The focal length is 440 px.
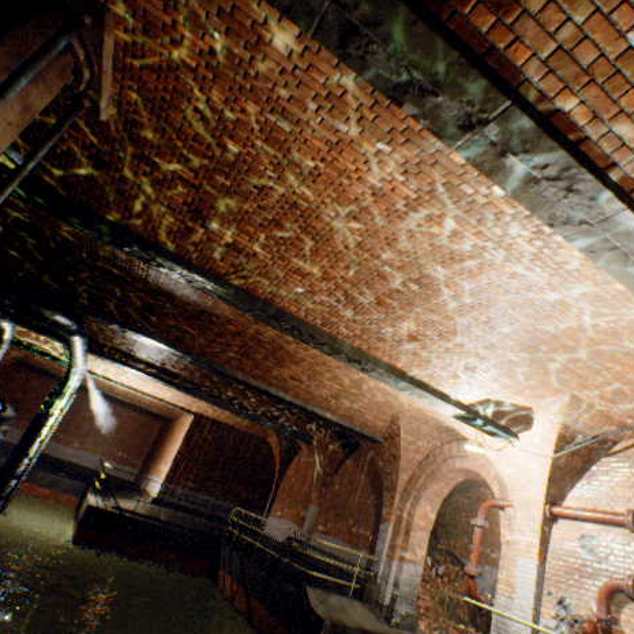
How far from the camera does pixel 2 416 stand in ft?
64.9

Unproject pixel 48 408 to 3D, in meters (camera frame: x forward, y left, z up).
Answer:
(18.44, 10.48, -3.57)

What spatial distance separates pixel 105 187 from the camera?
5910 mm

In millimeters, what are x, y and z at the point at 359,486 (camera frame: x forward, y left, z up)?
(15259, -1533, -5852)

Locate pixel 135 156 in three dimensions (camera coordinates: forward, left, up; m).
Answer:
(5.34, 2.12, 1.92)

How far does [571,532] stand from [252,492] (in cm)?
1548

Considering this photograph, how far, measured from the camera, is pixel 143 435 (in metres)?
28.7

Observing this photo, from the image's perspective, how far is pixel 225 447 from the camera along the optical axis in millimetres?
20824

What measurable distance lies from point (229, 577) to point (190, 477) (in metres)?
5.32

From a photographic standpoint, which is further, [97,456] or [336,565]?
[97,456]

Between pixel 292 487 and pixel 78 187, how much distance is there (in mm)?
16864

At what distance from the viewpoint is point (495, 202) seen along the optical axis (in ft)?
12.2

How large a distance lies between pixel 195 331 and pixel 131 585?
11.2m

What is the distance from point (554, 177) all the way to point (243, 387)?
1293 cm

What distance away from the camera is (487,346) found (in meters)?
6.65

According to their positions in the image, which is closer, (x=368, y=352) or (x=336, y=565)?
(x=368, y=352)

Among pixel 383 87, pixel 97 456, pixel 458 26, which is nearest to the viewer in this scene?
pixel 458 26

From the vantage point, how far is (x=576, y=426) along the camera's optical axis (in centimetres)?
779

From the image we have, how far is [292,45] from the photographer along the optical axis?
312 centimetres

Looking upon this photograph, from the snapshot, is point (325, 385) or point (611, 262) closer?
point (611, 262)

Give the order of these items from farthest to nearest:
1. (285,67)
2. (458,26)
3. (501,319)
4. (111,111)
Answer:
(501,319) → (111,111) → (285,67) → (458,26)

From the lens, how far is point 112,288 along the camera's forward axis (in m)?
9.85

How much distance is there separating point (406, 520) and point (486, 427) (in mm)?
5201
